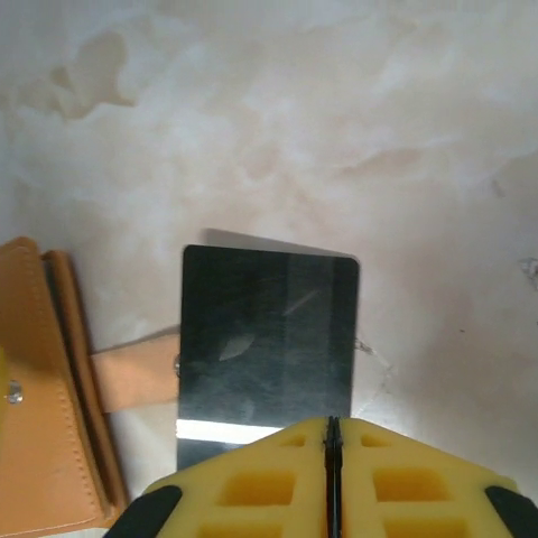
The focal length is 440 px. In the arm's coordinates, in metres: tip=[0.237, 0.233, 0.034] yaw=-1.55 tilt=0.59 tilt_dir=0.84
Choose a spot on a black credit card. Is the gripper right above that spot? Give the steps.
Black credit card: pixel (267, 336)
Spot straight below the gripper: (379, 401)
Gap right in the image ≈ -0.030 m
Gap up in the image ≈ 0.017 m
Image right, in the arm's axes = (cos(yaw), sin(yaw)) = (cos(-1.55), sin(-1.55)) = (0.021, -1.000)
Image up, in the arm's axes = (-sin(yaw), cos(yaw)) = (1.000, 0.021)
Move = gap right · image right + gap up · image up = -0.030 · (0.021, -1.000) + 0.017 · (1.000, 0.021) = (0.016, 0.030) m
Goal = tip + move = (0.237, 0.233) + (0.016, 0.030) = (0.253, 0.263) m
Distance to move = √(0.016² + 0.030²) = 0.034 m
Lined up (within 0.02 m)? 0.034 ≥ 0.02, so no
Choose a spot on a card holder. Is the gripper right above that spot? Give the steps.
Card holder: pixel (30, 392)
Spot straight below the gripper: (379, 401)
Gap right in the image ≈ -0.126 m
Gap up in the image ≈ -0.010 m, after correcting for the viewing angle (in raw pixels, the point is above the landing spot)
Image right, in the arm's axes = (cos(yaw), sin(yaw)) = (cos(-1.55), sin(-1.55)) = (0.021, -1.000)
Image up, in the arm's axes = (-sin(yaw), cos(yaw)) = (1.000, 0.021)
Move = gap right · image right + gap up · image up = -0.126 · (0.021, -1.000) + (-0.010) · (1.000, 0.021) = (-0.013, 0.126) m
Goal = tip + move = (0.237, 0.233) + (-0.013, 0.126) = (0.224, 0.359) m
Distance to move = √((-0.013)² + 0.126²) = 0.127 m
Lined up (within 0.02 m)? 0.127 ≥ 0.02, so no
